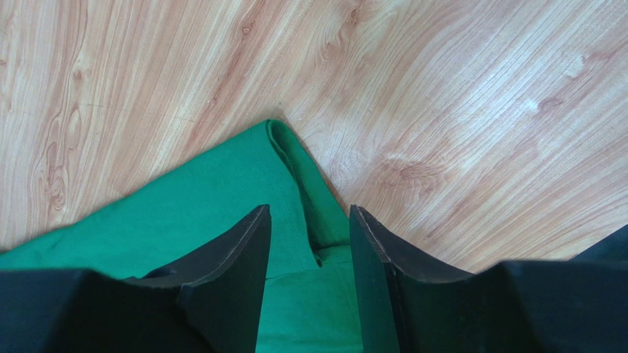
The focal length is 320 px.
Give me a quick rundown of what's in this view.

A green piece of fabric, possibly a garment, lies folded on a light wood-grain surface. Two dark gripper fingers come in from the bottom of the frame, over the fabric. There's also a dark patch at the lower right edge.

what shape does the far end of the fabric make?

It comes to a rounded corner, with a folded layer running down from it.

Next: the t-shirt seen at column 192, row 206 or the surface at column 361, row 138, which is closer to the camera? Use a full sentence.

Checking the t-shirt seen at column 192, row 206 against the surface at column 361, row 138, the one with less depth is the surface at column 361, row 138.

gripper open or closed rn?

Open

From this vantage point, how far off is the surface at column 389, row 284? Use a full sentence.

Along the camera's viewing axis, the surface at column 389, row 284 is 7.2 centimeters out.

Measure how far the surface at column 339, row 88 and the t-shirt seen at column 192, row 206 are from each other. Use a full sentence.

The vector from the surface at column 339, row 88 to the t-shirt seen at column 192, row 206 has a length of 16.4 centimeters.

